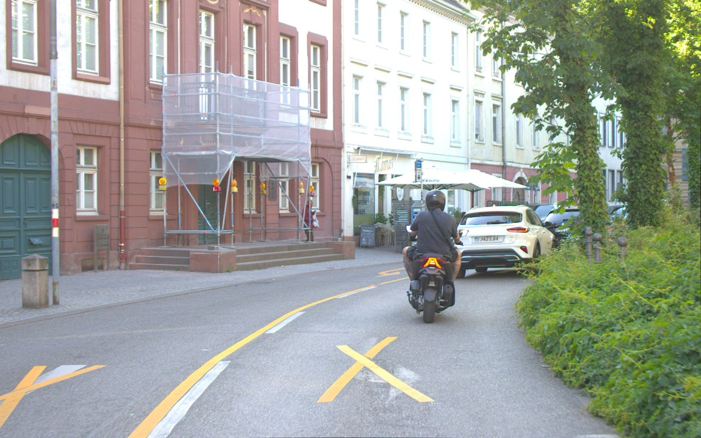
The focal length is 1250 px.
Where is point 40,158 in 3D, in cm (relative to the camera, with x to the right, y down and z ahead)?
(-696, -125, 2829)

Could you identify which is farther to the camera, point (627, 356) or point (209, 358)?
point (209, 358)

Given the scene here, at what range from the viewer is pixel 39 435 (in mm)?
8442

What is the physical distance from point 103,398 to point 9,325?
741cm

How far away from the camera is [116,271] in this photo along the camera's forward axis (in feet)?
98.8

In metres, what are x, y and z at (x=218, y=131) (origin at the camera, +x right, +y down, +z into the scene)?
(-3.45, -2.21, 33.31)

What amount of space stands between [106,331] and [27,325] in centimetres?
173

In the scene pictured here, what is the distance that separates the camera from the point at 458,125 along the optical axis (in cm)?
5530

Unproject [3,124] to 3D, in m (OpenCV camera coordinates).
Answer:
(-7.33, -1.90, 26.60)

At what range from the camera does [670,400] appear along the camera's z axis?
23.8 ft

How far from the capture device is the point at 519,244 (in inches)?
982

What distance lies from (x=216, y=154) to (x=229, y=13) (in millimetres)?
5523

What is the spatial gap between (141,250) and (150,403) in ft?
72.1

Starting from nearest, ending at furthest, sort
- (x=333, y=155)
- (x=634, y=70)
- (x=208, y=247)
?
(x=634, y=70) → (x=208, y=247) → (x=333, y=155)

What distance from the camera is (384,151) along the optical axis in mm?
46301

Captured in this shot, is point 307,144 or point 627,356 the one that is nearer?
point 627,356

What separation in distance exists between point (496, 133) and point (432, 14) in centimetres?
989

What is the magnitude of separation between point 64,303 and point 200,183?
1324 centimetres

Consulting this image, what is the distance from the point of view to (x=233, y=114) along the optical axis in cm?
3178

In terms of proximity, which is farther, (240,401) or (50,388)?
(50,388)

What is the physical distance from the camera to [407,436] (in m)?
7.98

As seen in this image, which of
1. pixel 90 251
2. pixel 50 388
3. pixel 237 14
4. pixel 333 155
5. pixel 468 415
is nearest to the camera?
pixel 468 415

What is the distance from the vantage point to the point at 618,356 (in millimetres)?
9226
